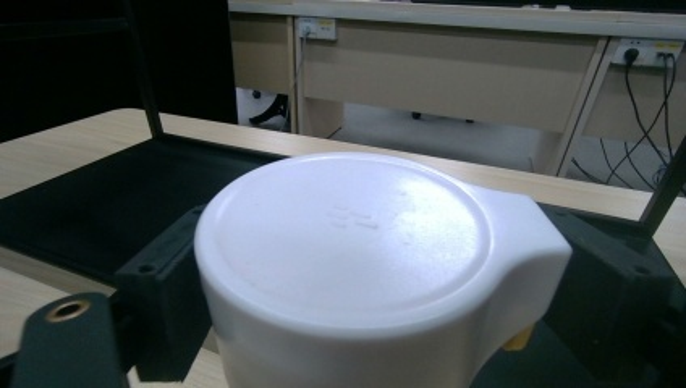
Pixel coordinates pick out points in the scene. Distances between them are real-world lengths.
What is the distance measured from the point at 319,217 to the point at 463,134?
2.306 meters

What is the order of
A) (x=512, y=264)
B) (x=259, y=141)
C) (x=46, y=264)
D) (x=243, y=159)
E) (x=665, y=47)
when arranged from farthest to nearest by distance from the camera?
(x=665, y=47), (x=259, y=141), (x=243, y=159), (x=46, y=264), (x=512, y=264)

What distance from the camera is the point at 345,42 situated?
4.953ft

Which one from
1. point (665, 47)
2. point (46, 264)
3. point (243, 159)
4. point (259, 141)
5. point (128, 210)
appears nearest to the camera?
point (46, 264)

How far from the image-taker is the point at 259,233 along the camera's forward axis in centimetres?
7.1

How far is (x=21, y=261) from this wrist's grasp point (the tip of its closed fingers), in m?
0.235

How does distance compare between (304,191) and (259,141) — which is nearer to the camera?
(304,191)

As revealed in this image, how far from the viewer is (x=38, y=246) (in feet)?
0.712

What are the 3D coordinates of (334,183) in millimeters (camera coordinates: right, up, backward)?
(-2, 3, -85)

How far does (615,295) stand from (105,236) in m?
0.264

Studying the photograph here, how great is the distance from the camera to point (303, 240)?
0.227 ft

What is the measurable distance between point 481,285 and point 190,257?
56mm

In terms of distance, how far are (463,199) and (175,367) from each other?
7.0 cm

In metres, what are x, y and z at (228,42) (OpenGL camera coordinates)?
(-0.437, 0.583, -1.345)

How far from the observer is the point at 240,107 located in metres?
2.445

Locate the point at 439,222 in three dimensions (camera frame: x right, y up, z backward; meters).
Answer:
(0.020, -0.006, -0.074)

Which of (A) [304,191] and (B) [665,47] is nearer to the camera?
(A) [304,191]

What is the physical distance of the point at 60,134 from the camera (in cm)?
41.2

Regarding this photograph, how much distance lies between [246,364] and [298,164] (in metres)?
0.049

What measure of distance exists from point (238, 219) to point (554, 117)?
60.85 inches

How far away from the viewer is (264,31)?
161.3 centimetres

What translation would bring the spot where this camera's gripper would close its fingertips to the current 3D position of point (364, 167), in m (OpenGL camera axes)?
(-0.003, 0.014, 0.021)

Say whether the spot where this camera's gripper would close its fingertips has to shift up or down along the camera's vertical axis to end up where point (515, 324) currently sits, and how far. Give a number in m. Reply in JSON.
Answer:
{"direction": "down", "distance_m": 0.020}

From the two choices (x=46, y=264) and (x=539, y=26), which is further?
(x=539, y=26)

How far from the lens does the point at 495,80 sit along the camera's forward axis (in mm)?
1354

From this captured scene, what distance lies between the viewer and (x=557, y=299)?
0.258 feet

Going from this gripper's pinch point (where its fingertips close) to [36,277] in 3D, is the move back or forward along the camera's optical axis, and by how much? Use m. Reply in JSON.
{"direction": "forward", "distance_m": 0.094}
